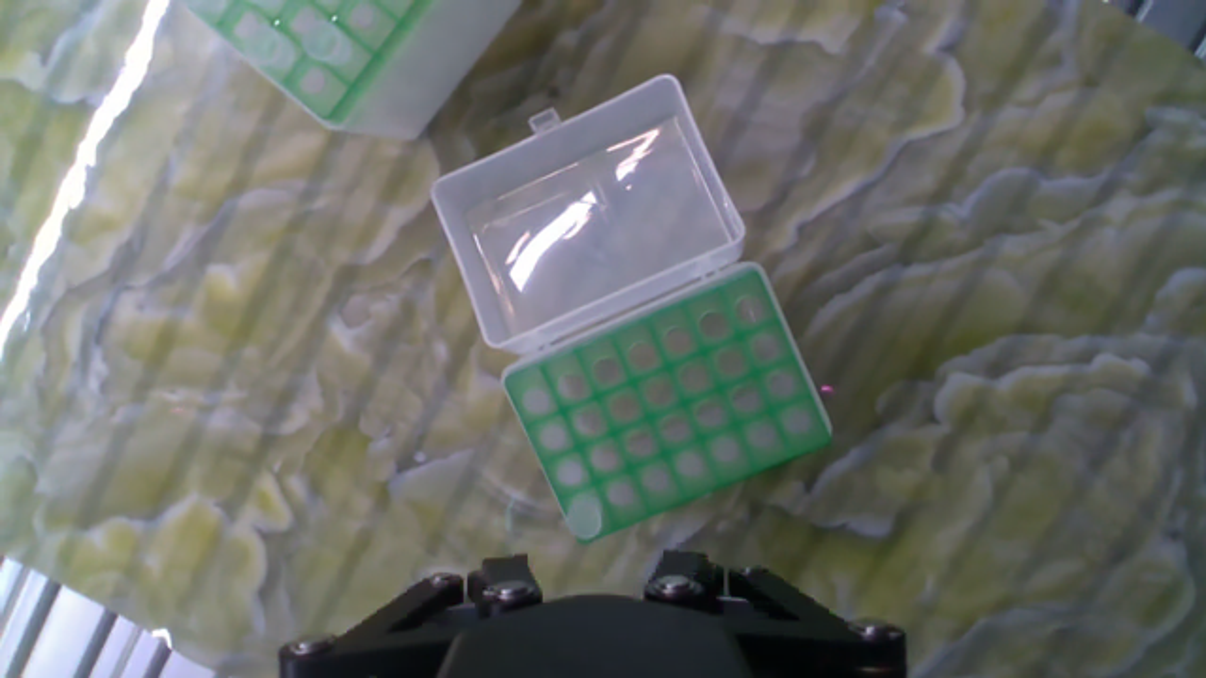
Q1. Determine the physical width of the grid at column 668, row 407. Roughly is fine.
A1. Somewhere near 0.08 m.

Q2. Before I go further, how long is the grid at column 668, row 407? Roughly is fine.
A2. Somewhere around 0.12 m.

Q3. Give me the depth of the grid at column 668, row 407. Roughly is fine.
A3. Estimated at 0.37 m.

